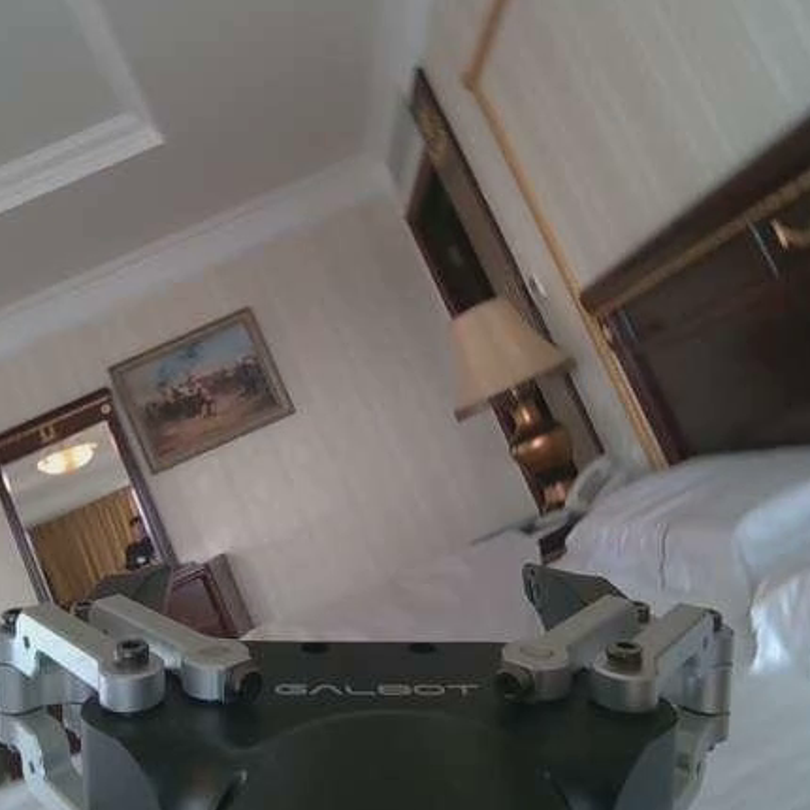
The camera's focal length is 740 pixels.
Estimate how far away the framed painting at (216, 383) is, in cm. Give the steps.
Real size ≈ 77.6 cm
Edge pixels: (130, 421), (272, 359)
Size in pixels = √((272 − 130)² + (421 − 359)²) = 155 px
Distance from the camera = focal length × real size ÷ size in pixels = 740 × 77.6 ÷ 155 = 370.5 cm
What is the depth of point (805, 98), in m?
1.112
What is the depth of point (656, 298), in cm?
168.5
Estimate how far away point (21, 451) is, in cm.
367.2
